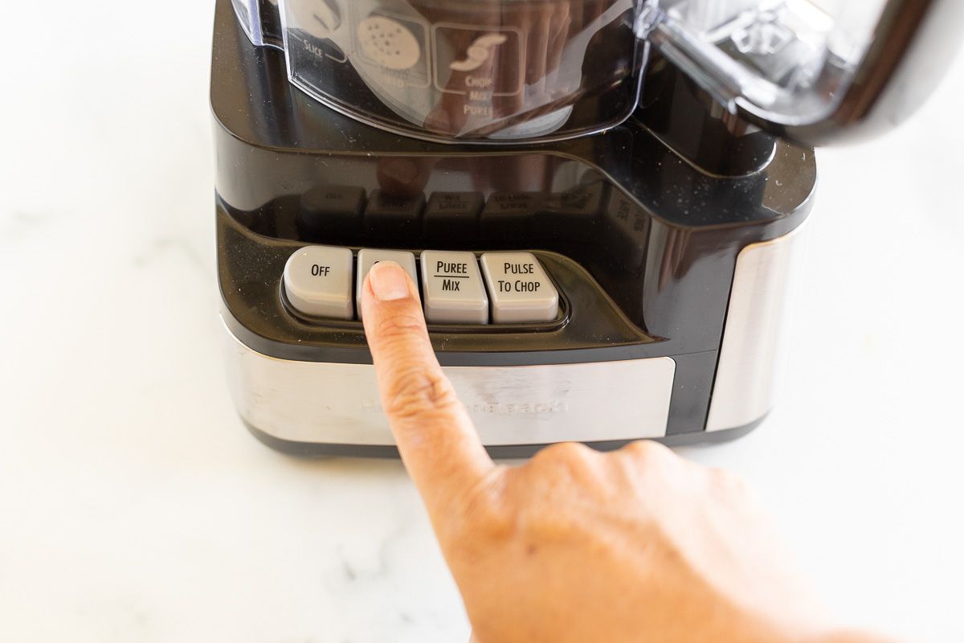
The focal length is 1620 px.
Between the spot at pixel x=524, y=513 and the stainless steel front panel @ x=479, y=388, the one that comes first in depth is the spot at pixel x=524, y=513.
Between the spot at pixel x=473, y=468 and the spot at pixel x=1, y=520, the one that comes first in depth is the spot at pixel x=473, y=468.
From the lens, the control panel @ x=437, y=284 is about 0.52 meters away.
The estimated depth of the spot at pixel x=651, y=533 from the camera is 0.47 meters.
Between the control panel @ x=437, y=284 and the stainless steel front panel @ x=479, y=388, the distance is 0.04 meters.
